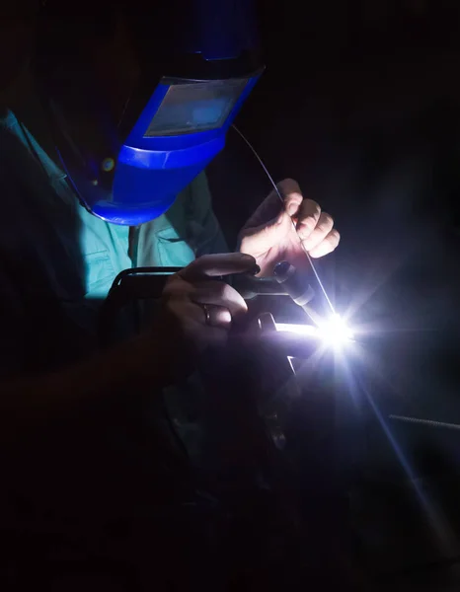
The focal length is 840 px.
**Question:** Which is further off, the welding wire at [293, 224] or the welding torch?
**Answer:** The welding wire.

